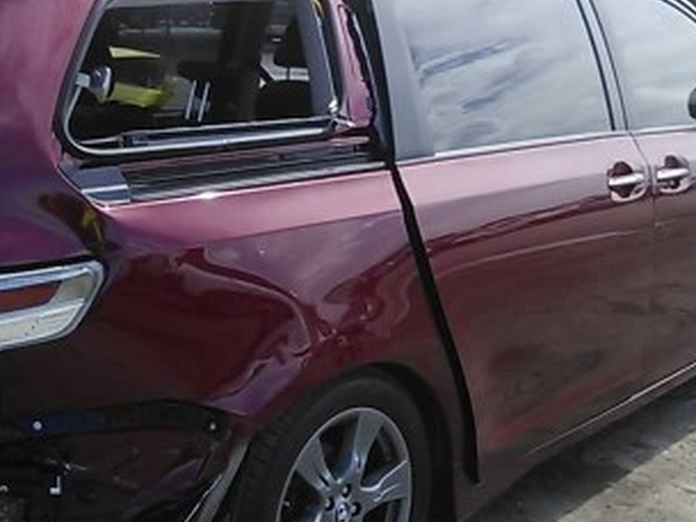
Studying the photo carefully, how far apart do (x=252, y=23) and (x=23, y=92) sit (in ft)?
2.60

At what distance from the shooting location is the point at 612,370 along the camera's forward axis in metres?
4.11

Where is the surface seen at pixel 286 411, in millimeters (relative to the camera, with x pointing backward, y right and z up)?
(-2901, -150, -366)

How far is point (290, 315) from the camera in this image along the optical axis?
9.46 feet

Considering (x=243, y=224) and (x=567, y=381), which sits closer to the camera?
(x=243, y=224)

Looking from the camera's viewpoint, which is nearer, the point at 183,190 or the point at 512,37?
the point at 183,190

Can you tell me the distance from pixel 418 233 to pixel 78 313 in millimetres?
1045

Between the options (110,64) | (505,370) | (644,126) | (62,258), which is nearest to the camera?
(62,258)

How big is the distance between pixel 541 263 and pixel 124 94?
4.49ft

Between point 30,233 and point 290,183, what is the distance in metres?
0.74

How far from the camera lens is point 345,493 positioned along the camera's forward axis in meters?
3.17

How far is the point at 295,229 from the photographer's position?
9.63 feet

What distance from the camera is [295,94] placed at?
125 inches

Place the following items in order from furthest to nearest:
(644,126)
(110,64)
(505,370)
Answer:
(644,126) → (505,370) → (110,64)

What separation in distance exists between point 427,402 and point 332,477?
1.35 ft

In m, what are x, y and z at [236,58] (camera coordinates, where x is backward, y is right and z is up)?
(-3.21, -0.30, 0.54)

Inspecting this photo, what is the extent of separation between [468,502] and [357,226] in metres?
0.99

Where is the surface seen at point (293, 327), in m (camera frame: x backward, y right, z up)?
(-2.89, -0.13, -0.16)

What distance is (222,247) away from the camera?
2761 millimetres

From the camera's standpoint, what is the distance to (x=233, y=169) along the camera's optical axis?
2.91 metres

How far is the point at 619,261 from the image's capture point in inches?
158

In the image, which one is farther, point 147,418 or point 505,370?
point 505,370

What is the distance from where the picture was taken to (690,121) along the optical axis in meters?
4.59
